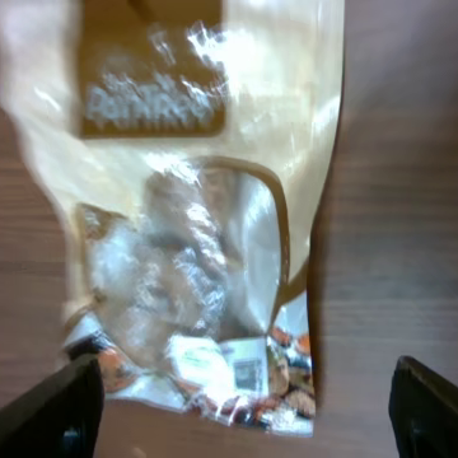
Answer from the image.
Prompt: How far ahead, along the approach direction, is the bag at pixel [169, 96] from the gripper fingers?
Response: 4.0in

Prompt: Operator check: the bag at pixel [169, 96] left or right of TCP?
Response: left

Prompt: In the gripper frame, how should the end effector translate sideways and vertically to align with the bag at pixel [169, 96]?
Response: left by 1.2in / up by 2.0in

